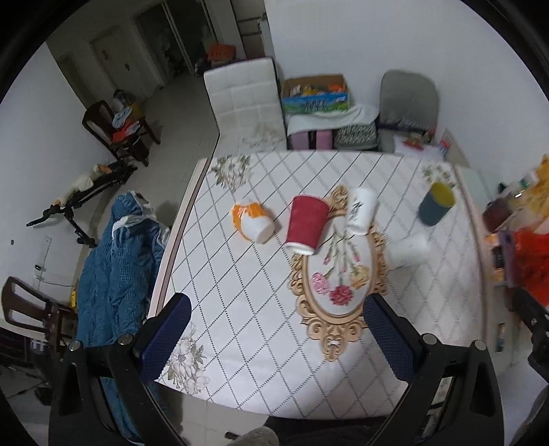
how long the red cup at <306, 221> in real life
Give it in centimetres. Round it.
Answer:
approximately 13 cm
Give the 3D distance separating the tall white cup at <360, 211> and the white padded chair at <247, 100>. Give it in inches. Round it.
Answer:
approximately 40 in
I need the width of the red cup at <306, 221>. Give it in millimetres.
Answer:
approximately 79 mm
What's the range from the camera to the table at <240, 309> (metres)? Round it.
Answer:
approximately 0.43 m
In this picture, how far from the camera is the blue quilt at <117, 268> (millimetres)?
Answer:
approximately 774 mm
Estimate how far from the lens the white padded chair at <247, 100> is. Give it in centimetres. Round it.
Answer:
approximately 103 cm
